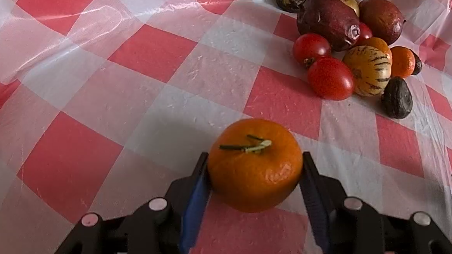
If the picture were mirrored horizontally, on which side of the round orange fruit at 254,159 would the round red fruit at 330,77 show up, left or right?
Left.
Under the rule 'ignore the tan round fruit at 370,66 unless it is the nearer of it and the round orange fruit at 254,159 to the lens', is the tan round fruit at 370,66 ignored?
Yes.
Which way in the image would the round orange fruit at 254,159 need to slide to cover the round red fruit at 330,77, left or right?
Right.
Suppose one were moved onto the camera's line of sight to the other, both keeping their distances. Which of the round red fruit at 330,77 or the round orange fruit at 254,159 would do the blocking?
The round orange fruit.
